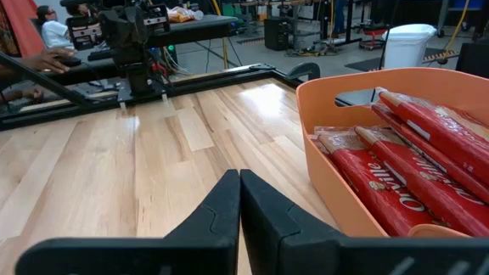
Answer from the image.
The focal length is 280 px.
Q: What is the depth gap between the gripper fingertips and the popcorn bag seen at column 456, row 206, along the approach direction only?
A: About 6 cm.
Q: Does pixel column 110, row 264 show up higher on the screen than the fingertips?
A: No.
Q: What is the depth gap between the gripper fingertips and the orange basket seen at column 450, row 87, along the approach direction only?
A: About 22 cm.
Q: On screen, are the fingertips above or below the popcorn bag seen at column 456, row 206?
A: Above.
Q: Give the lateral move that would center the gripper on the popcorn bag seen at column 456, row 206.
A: Right 15 cm.
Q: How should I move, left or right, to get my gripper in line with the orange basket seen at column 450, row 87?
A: Right.
